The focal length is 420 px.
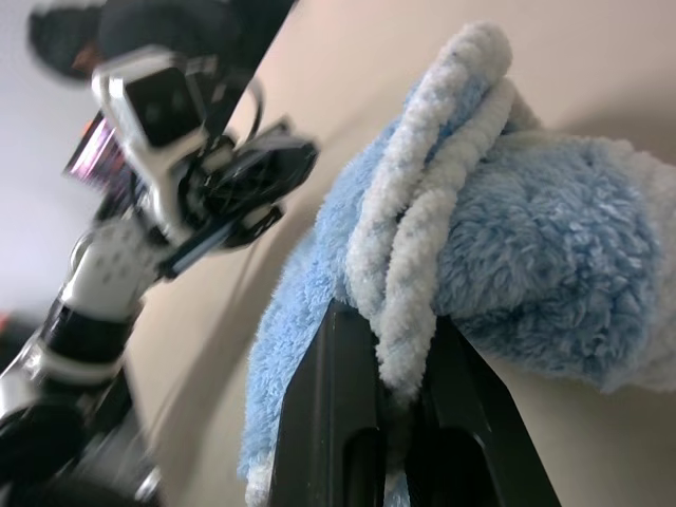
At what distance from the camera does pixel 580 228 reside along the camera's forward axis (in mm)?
67

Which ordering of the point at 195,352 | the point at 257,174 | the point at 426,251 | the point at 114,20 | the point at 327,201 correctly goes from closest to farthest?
1. the point at 426,251
2. the point at 327,201
3. the point at 257,174
4. the point at 195,352
5. the point at 114,20

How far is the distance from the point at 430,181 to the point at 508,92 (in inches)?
1.16

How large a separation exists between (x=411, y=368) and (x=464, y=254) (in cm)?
2.1

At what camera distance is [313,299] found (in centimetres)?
10.1

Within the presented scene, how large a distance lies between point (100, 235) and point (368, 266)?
0.893ft

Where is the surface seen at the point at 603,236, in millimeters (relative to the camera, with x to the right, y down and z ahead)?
(43, -3, 66)

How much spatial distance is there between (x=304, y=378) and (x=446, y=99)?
51 mm

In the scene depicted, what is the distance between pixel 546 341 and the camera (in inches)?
2.95

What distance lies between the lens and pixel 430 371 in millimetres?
63

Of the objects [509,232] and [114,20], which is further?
[114,20]

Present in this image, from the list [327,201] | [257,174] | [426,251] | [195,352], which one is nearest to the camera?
[426,251]

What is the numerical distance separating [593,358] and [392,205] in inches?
1.73

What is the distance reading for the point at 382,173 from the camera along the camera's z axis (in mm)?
69

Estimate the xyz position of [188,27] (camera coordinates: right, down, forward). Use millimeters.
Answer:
(-298, -466, 853)

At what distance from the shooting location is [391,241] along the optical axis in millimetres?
66

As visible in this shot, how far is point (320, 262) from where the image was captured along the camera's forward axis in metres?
0.098

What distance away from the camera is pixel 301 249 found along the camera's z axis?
0.404 ft

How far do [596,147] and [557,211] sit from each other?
0.019 metres

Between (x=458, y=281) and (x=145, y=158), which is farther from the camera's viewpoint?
(x=145, y=158)

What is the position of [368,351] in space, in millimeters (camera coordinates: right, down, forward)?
(5, 15, 64)

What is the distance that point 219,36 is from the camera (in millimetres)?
860

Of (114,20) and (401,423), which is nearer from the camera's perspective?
(401,423)
